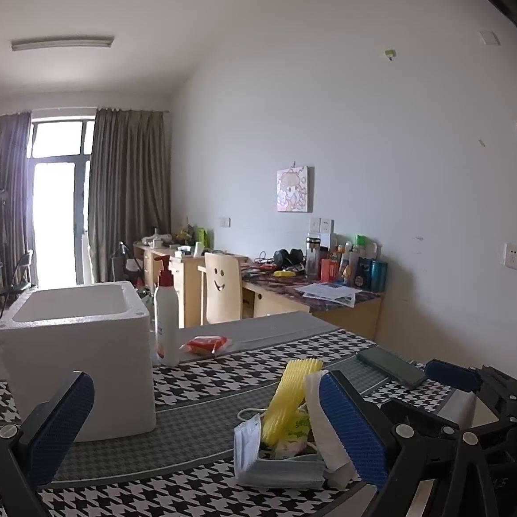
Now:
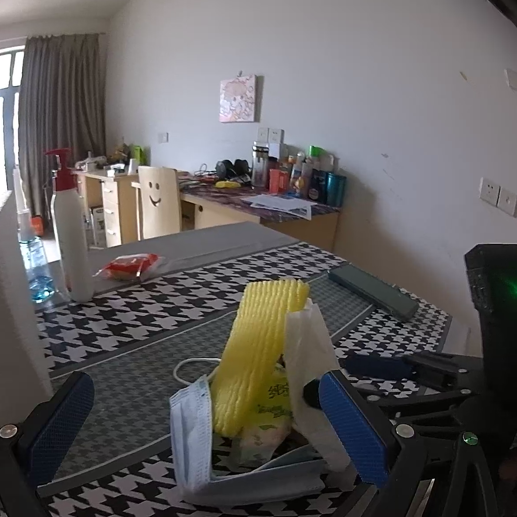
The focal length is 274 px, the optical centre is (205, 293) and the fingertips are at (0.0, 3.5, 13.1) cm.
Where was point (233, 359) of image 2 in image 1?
[275, 404]
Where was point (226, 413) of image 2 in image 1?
[268, 431]
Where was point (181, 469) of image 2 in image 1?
[239, 465]
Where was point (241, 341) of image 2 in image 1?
[281, 394]
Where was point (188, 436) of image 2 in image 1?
[244, 446]
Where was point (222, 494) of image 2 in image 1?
[258, 474]
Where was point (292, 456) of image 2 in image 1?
[305, 458]
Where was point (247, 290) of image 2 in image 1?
[287, 366]
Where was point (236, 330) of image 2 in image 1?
[279, 388]
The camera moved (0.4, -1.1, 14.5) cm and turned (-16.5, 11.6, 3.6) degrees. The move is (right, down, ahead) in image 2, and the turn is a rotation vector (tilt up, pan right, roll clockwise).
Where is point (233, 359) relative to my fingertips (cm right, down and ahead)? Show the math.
Same point in image 1: (275, 404)
Lens distortion: too large to triangulate
Depth by eye: about 17.7 cm
Right of the camera = (x - centre x) * depth / focal length = (233 - 205) * 17.7 / 274 = 1.8 cm
Down from the camera = (y - centre y) * depth / focal length = (359 - 293) * 17.7 / 274 = 4.3 cm
From the fingertips = (right, down, depth) - fingertips = (1.8, 4.3, 17.7) - (0.0, 3.5, 13.1) = (1.8, 0.8, 4.6) cm
Between the fingers? no
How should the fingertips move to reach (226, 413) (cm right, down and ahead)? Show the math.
Same point in image 1: (268, 431)
Lens distortion: too large to triangulate
Depth by eye: about 15.4 cm
Right of the camera: about 1.2 cm
Down from the camera: about 7.2 cm
From the fingertips = (right, down, depth) - fingertips = (1.2, 7.2, 15.4) - (0.0, 3.5, 13.1) = (1.2, 3.7, 2.3) cm
Between the fingers? no
